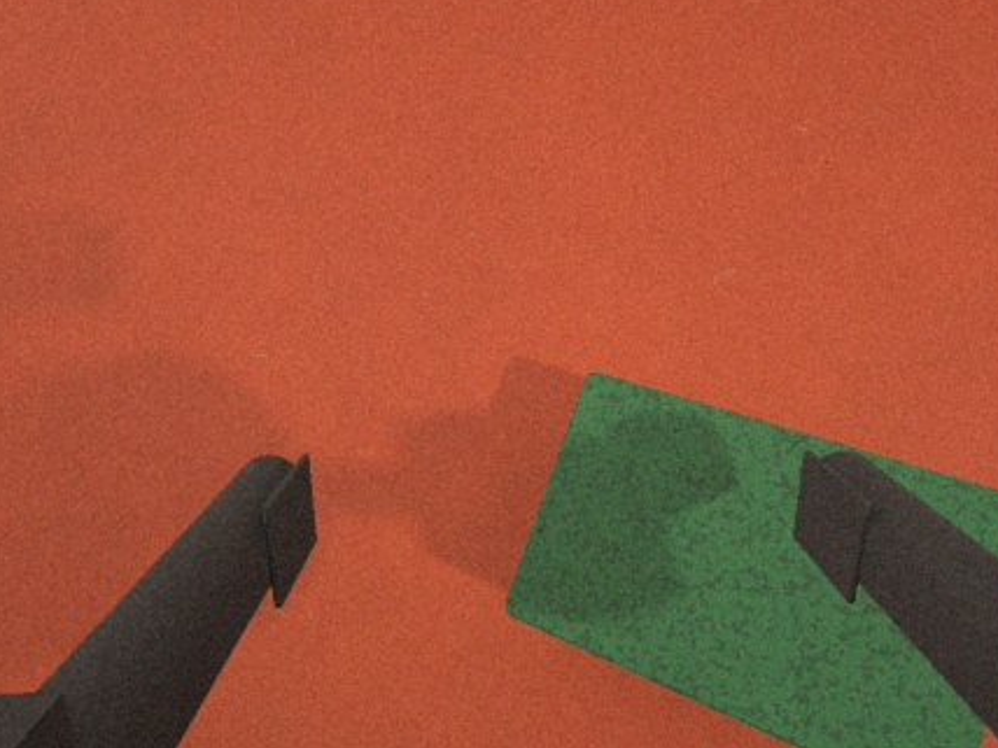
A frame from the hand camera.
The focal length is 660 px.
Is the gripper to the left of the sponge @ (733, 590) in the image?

Yes.

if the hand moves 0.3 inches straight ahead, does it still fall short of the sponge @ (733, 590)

Yes.

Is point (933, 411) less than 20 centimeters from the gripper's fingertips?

Yes.

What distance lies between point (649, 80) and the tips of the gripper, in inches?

Point (649, 80) is 7.2 inches away.

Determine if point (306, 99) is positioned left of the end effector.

Yes.

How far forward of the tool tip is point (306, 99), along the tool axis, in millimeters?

I'd say 201 millimeters.

